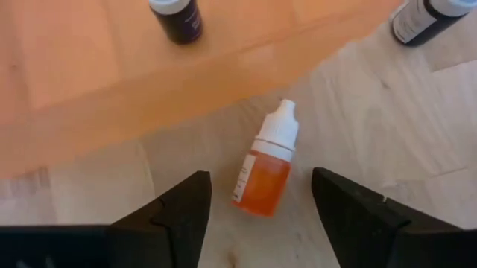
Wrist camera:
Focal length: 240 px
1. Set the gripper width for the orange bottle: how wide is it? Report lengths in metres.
0.017
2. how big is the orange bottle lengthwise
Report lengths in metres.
0.051
